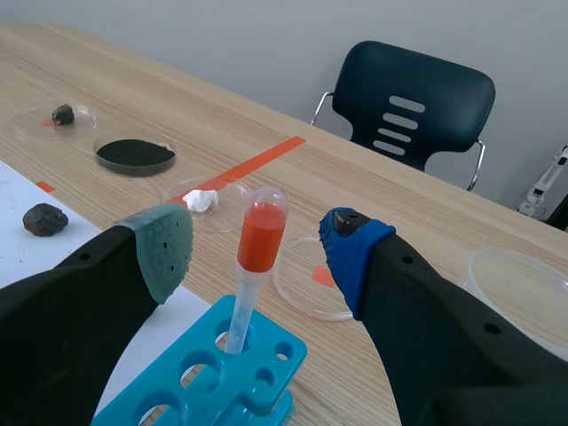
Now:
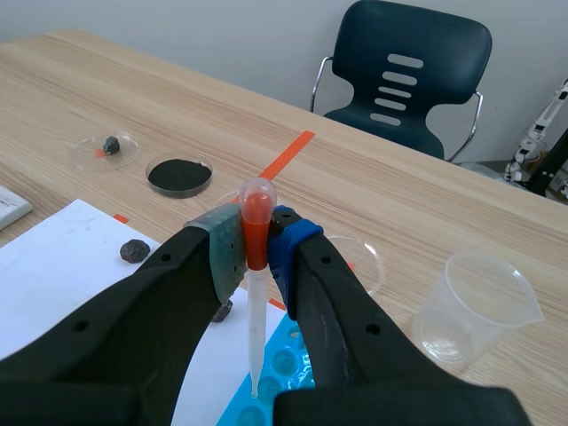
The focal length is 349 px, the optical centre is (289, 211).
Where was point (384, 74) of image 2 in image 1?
[385, 116]
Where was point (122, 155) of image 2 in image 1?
[74, 128]
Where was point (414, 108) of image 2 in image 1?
[414, 154]
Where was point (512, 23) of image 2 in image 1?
[512, 86]
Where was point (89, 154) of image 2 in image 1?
[34, 122]
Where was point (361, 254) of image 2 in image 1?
hidden
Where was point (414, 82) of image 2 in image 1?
[414, 126]
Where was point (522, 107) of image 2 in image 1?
[520, 171]
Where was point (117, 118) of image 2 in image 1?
[83, 96]
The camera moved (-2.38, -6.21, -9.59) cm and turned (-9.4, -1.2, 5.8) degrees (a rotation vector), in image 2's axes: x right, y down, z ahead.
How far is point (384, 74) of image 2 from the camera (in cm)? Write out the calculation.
Match in image 1: (385, 116)
Lens distortion: small
With the camera's turn undone = (385, 116) rotated by (9.4, 1.2, -5.8) degrees = (385, 40)
Parallax in y = 40 - 74 = -34 px
Pixels from centre = 40 - 211 = -171 px
Depth = (focal length × move down - pixels from centre × move ahead) / parallax = (349 × (-6.21) - (-171) × (-9.59)) / (-34) = (-2167.29 - 1639.89) / (-34) = -3807.18 / (-34) = 112.0 cm
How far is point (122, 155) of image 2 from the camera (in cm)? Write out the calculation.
Match in image 1: (74, 128)
Lens distortion: small
With the camera's turn undone = (74, 128) rotated by (9.4, 1.2, -5.8) degrees = (63, 89)
Parallax in y = 89 - 155 = -66 px
Pixels from centre = 89 - 211 = -122 px
Depth = (focal length × move down - pixels from centre × move ahead) / parallax = (349 × (-6.21) - (-122) × (-9.59)) / (-66) = (-2167.29 - 1169.98) / (-66) = -3337.27 / (-66) = 50.6 cm
